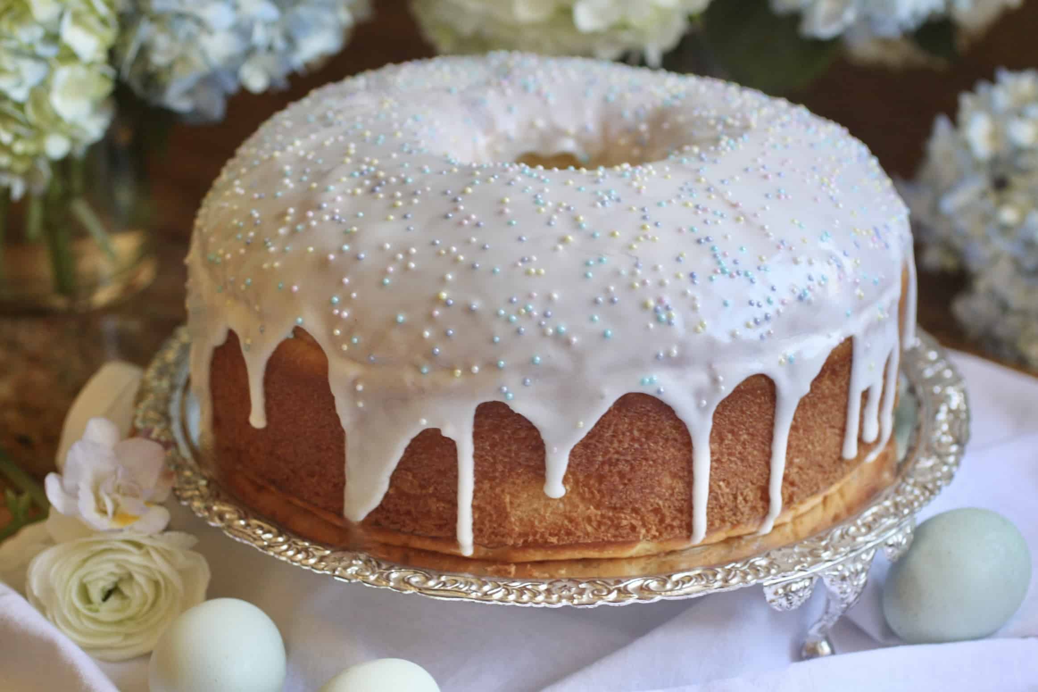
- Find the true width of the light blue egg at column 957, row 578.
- Roughly 45 mm
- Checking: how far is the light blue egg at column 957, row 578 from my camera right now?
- Roughly 578 mm
